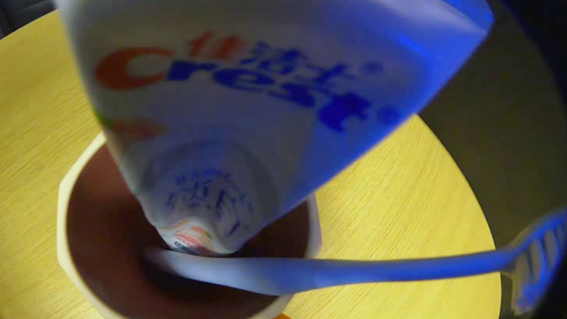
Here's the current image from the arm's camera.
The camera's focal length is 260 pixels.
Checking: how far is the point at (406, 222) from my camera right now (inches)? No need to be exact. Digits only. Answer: 9
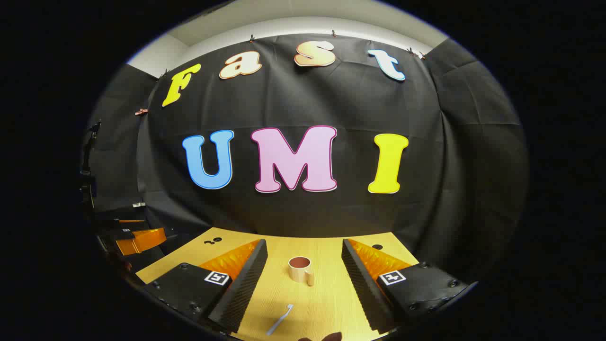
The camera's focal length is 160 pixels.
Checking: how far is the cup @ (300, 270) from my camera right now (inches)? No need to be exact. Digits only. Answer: 16
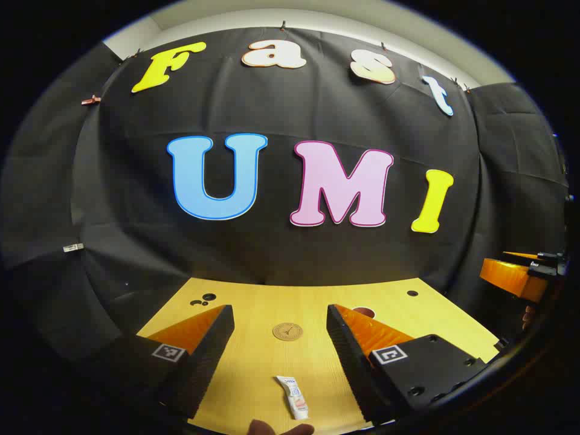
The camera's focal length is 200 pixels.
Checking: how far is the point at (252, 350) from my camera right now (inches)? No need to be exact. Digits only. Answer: 15
